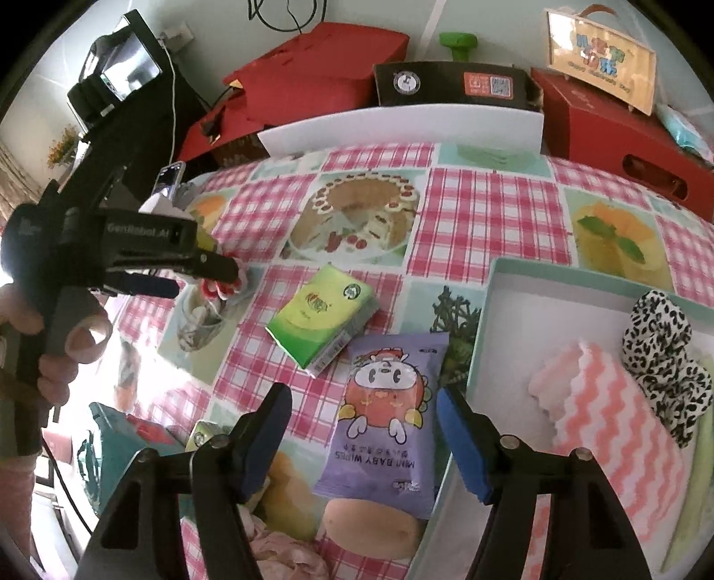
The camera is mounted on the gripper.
What's the depth to point [414, 204]? Around 216 mm.
Taking point [323, 425] as the reference, how far behind it is point [203, 135] in depth? Around 267 mm.
Please tell me the depth of point [448, 517] as seen from the camera. Around 110 mm.
How far into the scene is point [357, 98], counting from the camera? Around 268 mm.
